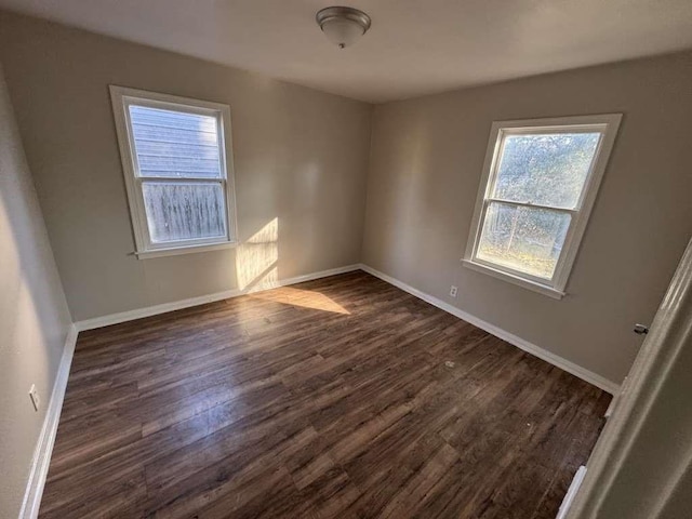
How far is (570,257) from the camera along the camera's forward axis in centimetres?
236

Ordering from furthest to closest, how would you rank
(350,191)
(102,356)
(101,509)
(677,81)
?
(350,191) → (102,356) → (677,81) → (101,509)

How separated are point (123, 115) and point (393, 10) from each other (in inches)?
88.0

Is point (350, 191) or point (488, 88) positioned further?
point (350, 191)

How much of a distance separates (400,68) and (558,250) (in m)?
2.05

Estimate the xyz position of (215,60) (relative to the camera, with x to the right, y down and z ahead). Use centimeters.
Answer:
(-117, -179, 257)

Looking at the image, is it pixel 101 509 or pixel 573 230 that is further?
pixel 573 230

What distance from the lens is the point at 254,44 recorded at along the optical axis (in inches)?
84.4

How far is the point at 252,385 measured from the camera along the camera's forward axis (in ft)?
6.91

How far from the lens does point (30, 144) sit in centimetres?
209

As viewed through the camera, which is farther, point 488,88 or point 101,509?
point 488,88

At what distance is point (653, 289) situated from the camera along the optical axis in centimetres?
201

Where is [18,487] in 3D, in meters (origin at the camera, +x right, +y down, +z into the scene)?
(-1.41, 0.98, 1.23)

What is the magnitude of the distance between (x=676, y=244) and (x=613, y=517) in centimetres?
239

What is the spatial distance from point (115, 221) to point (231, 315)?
1.35 m

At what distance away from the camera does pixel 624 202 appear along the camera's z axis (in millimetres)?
2068

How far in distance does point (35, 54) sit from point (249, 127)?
1.53m

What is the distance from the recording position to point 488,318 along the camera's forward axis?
300cm

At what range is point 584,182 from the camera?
88.1 inches

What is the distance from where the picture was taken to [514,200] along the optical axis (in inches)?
106

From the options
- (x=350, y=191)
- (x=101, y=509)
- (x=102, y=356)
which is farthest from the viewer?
(x=350, y=191)

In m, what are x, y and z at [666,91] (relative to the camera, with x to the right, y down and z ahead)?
(2.06, -1.08, 1.83)

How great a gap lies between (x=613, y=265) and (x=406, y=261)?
6.75ft
